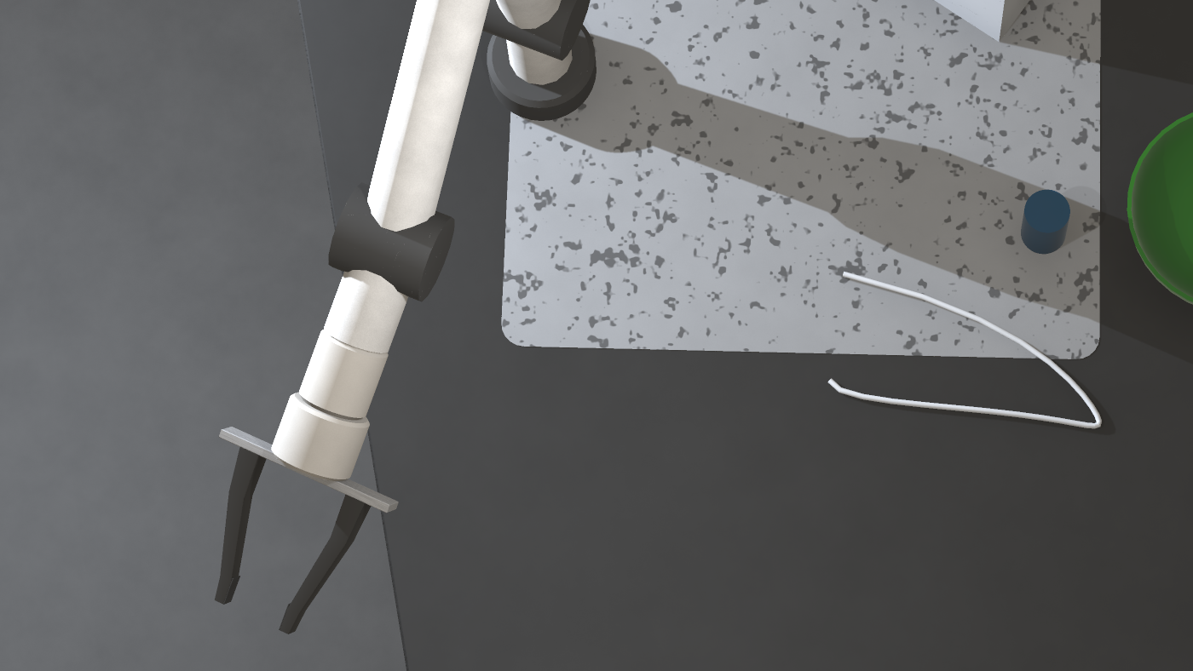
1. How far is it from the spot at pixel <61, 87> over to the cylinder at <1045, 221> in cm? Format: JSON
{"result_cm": 138}
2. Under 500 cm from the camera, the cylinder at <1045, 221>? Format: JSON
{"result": true}
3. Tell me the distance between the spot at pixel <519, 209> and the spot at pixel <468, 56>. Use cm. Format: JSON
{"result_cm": 38}
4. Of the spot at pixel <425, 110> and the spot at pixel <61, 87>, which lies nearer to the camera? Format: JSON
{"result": "spot at pixel <425, 110>"}
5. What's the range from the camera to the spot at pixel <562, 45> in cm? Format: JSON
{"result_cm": 314}
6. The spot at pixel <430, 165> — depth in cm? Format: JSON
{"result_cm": 292}
